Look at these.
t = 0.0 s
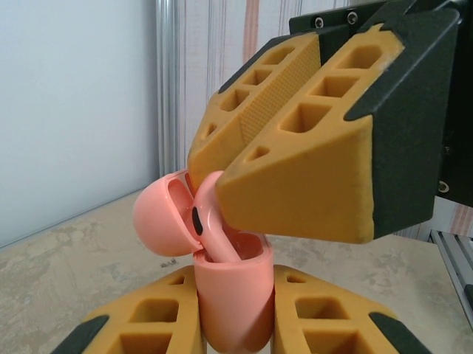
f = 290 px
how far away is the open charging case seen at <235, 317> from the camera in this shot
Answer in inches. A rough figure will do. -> 3 in.
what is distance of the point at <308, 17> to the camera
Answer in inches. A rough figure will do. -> 5 in.
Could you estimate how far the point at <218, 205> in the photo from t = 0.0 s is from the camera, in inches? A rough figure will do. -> 3 in.
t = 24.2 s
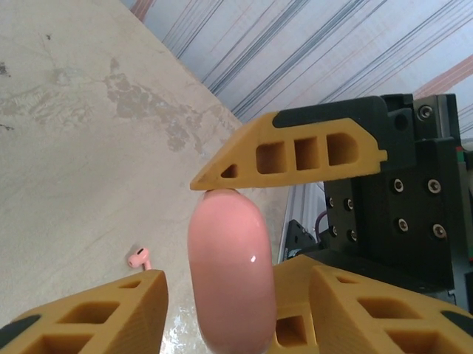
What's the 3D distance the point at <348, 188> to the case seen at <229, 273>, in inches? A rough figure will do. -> 4 in.
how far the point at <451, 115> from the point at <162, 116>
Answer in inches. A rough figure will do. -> 16 in.
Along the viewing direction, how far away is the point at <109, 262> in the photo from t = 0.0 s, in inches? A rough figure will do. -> 19 in.
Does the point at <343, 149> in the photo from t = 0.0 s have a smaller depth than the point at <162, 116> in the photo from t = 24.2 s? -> Yes.
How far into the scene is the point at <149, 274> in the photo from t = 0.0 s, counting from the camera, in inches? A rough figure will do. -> 18 in.
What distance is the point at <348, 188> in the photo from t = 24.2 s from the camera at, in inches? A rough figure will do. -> 5 in.
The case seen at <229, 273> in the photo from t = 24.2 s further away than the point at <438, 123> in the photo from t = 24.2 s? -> No.
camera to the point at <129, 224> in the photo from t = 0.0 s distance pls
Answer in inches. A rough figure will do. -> 24 in.
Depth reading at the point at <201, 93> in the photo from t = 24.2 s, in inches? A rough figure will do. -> 22 in.
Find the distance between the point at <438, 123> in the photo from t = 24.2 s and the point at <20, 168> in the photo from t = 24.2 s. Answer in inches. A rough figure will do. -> 13 in.
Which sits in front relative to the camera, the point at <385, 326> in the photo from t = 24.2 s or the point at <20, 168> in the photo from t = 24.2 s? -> The point at <385, 326> in the photo from t = 24.2 s.
